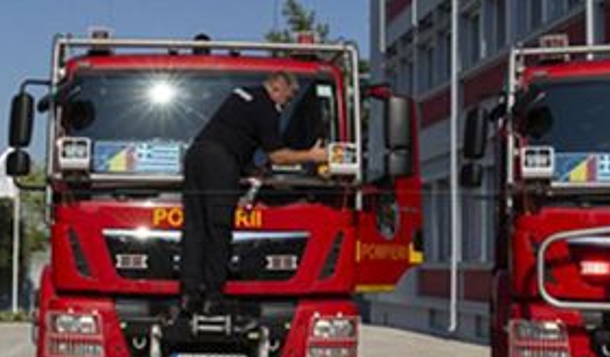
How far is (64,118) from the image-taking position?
9.35 metres

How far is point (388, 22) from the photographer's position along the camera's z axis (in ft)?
131

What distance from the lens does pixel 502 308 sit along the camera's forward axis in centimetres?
1009

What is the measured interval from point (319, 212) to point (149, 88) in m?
1.56

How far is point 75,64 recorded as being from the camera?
9588 millimetres

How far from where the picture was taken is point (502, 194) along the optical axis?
1070cm

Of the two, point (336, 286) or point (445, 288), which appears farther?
point (445, 288)

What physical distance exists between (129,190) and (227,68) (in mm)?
1238

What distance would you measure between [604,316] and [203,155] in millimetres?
2912

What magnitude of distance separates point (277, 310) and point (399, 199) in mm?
2026

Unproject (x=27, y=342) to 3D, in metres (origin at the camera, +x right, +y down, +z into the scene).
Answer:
(-5.07, 3.01, 23.79)

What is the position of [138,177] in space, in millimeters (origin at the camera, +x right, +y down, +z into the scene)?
(-1156, -7, 9097)

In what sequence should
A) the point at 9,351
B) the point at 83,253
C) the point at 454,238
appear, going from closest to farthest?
the point at 83,253 → the point at 9,351 → the point at 454,238

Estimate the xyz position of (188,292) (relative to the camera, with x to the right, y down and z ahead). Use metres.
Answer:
(-0.77, 0.75, 8.64)

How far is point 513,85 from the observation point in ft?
33.4

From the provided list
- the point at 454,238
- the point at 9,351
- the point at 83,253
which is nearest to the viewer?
the point at 83,253

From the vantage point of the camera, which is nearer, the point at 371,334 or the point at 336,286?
the point at 336,286

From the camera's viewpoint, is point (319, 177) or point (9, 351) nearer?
point (319, 177)

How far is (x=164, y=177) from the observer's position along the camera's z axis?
29.8 ft

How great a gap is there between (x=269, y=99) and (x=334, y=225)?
3.20 ft

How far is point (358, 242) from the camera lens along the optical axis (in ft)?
32.9

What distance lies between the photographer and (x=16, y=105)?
9.54m

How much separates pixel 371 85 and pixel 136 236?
7.26 ft
